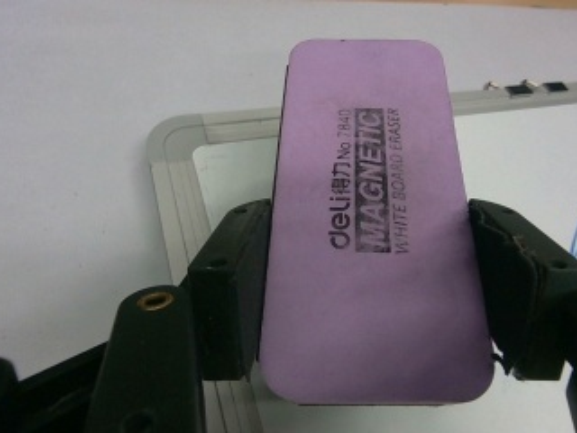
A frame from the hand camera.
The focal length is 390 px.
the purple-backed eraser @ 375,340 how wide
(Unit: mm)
47 millimetres.
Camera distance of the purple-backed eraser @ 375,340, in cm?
8.3 centimetres.
